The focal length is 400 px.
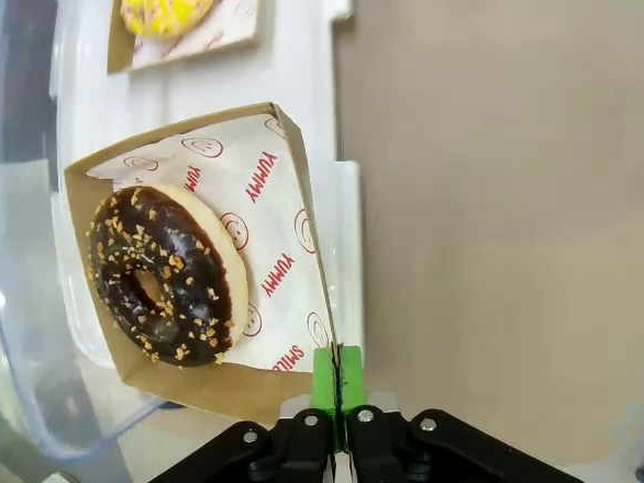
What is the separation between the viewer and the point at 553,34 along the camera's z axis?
22.0cm

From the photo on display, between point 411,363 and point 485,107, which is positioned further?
point 411,363

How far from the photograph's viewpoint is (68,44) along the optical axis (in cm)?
32.1

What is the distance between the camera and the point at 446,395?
284 mm

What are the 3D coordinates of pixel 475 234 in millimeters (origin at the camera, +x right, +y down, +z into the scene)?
(105, -5, 260)

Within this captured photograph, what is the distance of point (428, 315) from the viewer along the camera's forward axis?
0.913 feet

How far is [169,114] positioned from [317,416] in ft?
0.923

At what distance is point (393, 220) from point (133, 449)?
405 millimetres

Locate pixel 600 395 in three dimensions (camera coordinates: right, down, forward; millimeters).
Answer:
(227, 124, 250)

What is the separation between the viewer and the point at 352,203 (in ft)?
0.838

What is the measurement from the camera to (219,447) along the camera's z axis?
0.295ft

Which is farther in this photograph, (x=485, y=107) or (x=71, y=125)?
(x=71, y=125)

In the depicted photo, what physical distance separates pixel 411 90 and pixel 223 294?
18.5 centimetres

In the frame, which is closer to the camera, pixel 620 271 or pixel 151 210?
pixel 151 210

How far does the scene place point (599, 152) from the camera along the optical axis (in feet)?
0.741

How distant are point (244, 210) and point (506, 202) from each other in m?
0.179

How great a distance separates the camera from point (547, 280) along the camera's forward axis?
9.88 inches

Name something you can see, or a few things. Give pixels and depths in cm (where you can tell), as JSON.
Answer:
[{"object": "brown paper box", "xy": [289, 202], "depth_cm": 16.3}, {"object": "donut", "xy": [164, 272]}]
